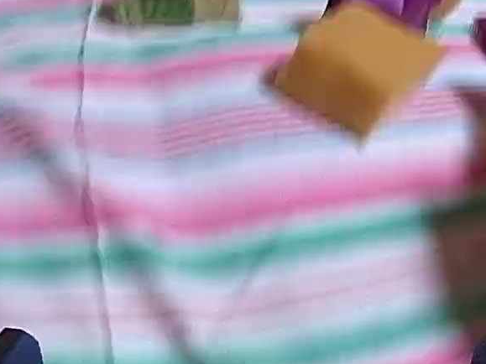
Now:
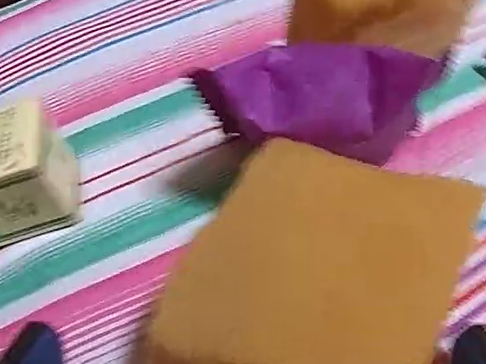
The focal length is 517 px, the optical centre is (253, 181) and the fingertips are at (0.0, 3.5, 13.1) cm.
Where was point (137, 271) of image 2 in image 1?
[269, 52]
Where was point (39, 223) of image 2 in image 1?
[221, 19]
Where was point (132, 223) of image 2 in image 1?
[269, 33]
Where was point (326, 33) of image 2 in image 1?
out of view
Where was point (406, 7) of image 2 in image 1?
out of view
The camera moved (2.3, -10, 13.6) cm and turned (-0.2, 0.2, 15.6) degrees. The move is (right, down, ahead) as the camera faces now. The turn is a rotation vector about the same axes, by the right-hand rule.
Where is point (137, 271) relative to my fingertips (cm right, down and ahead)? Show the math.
In image 1: (269, 52)
Lens distortion: small
Without the rotation = (269, 52) rotated by (0.2, -0.2, -15.6) degrees = (232, 51)
Shift in y = 51 - 271 = -220 px
Pixels from centre = 51 - 181 = -130 px
Depth = (focal length * move down - pixels from centre * move ahead) / shift = (517 * (-10) - (-130) * 13.6) / (-220) = (-5170 - (-1768)) / (-220) = -3402 / (-220) = 15.5 cm
Right of the camera ~ -3.6 cm
Down from the camera ~ 2.8 cm
Offset = (right, down, depth) - fingertips = (-3.6, 2.8, 15.5) - (0.0, 3.5, 13.1) = (-3.6, -0.7, 2.4) cm
Between the fingers? no
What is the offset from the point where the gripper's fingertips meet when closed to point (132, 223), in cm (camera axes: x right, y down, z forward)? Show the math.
In image 1: (269, 33)
Lens distortion: small
Without the rotation = (269, 33) rotated by (0.2, -0.2, -15.6) degrees = (227, 32)
Shift in y = 32 - 223 = -191 px
Pixels from centre = 32 - 181 = -149 px
Depth = (focal length * move down - pixels from centre * move ahead) / shift = (517 * (-10) - (-149) * 13.6) / (-191) = (-5170 - (-2026.4)) / (-191) = -3143.6 / (-191) = 16.5 cm
Right of the camera = (x - centre x) * depth / focal length = (132 - 253) * 16.5 / 517 = -3.9 cm
Down from the camera = (y - centre y) * depth / focal length = (223 - 181) * 16.5 / 517 = 1.3 cm
Offset = (right, down, depth) - fingertips = (-3.9, 1.3, 16.5) - (0.0, 3.5, 13.1) = (-3.9, -2.2, 3.4) cm
Between the fingers? no
